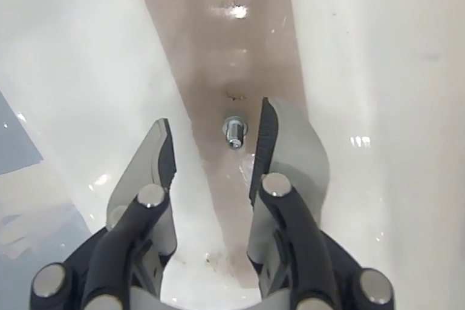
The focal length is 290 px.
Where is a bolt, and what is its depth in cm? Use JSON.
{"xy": [233, 134], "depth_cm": 14.2}
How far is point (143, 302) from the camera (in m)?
0.06
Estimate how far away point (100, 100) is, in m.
0.15
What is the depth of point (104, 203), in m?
0.18
